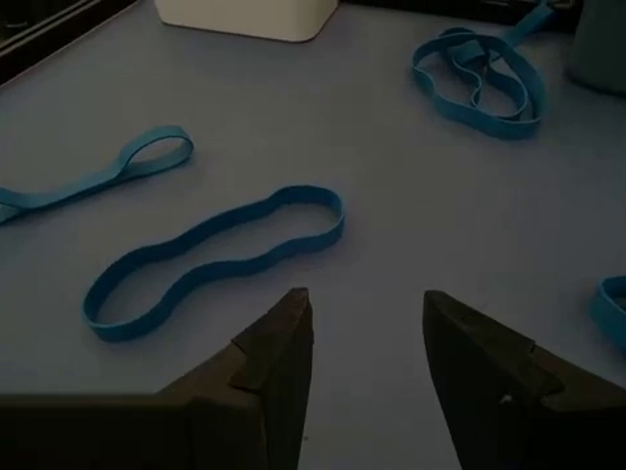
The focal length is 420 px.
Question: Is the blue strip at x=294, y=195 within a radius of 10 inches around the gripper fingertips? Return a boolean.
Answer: true

